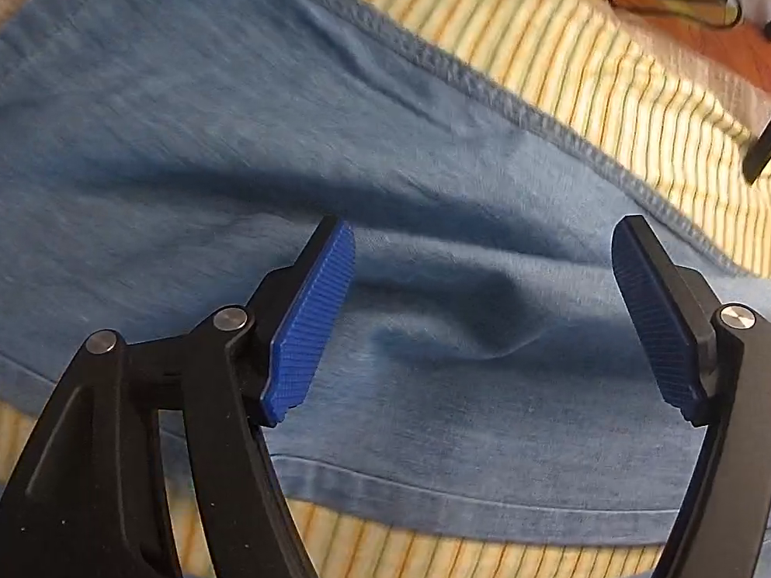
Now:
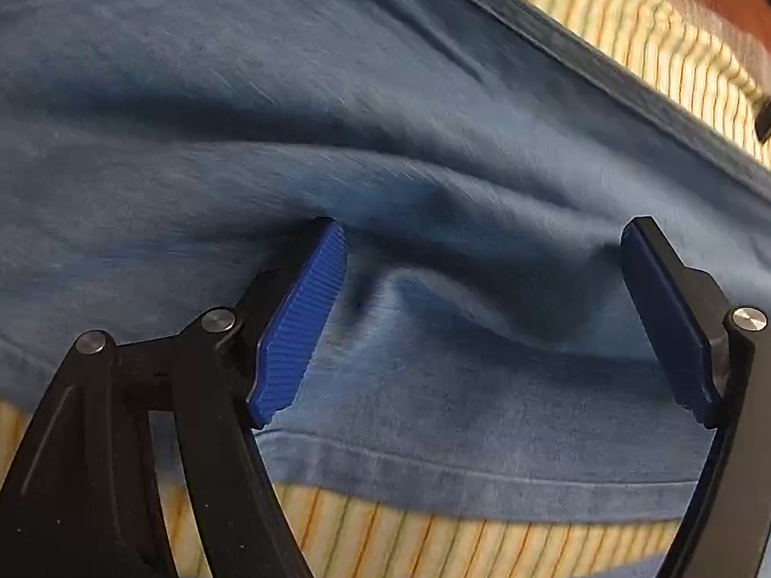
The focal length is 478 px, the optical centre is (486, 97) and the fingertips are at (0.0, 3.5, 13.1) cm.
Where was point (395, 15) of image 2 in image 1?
[373, 88]
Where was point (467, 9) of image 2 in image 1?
[438, 83]
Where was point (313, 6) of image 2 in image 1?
[299, 83]
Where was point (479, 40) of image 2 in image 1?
[450, 110]
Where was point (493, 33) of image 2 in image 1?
[463, 103]
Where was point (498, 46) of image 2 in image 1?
[469, 115]
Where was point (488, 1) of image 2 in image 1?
[456, 78]
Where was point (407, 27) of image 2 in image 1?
[384, 98]
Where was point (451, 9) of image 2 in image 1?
[423, 84]
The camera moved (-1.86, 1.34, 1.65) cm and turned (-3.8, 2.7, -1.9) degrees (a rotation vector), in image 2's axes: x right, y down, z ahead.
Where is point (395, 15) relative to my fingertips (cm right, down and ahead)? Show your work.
Match in image 1: (373, 88)
Lens distortion: small
With the camera's turn undone = (373, 88) rotated by (3.8, -2.7, 1.9) degrees = (349, 52)
Parallax in x = 349 − 395 = -46 px
Pixels from centre = 349 − 486 = -137 px
Depth = (focal length × move right − pixels from centre × move ahead) ÷ parallax = (478 × (-1.86) − (-137) × 1.65) ÷ (-46) = (-889.08 − (-226.05)) ÷ (-46) = -663.03 ÷ (-46) = 14.4 cm
Right of the camera = (x − centre x) × depth ÷ focal length = (395 − 486) × 14.4 ÷ 478 = -2.7 cm
Down from the camera = (y − centre y) × depth ÷ focal length = (15 − 97) × 14.4 ÷ 478 = -2.5 cm
From the fingertips = (right, down, depth) − fingertips = (-2.7, -2.5, 14.4) − (0.0, 3.5, 13.1) = (-2.7, -6.0, 1.3) cm
If I closed now, would that point be between the fingertips? no
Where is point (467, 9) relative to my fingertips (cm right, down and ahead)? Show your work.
Match in image 1: (438, 83)
Lens distortion: small
With the camera's turn undone = (438, 83) rotated by (3.8, -2.7, 1.9) degrees = (416, 49)
Parallax in x = 416 − 467 = -51 px
Pixels from centre = 416 − 486 = -70 px
Depth = (focal length × move right − pixels from centre × move ahead) ÷ parallax = (478 × (-1.86) − (-70) × 1.65) ÷ (-51) = (-889.08 − (-115.5)) ÷ (-51) = -773.58 ÷ (-51) = 15.2 cm
Right of the camera = (x − centre x) × depth ÷ focal length = (467 − 486) × 15.2 ÷ 478 = -0.6 cm
Down from the camera = (y − centre y) × depth ÷ focal length = (9 − 97) × 15.2 ÷ 478 = -2.8 cm
From the fingertips = (right, down, depth) − fingertips = (-0.6, -2.8, 15.2) − (0.0, 3.5, 13.1) = (-0.6, -6.3, 2.1) cm
If I closed now, would that point be between the fingertips? no
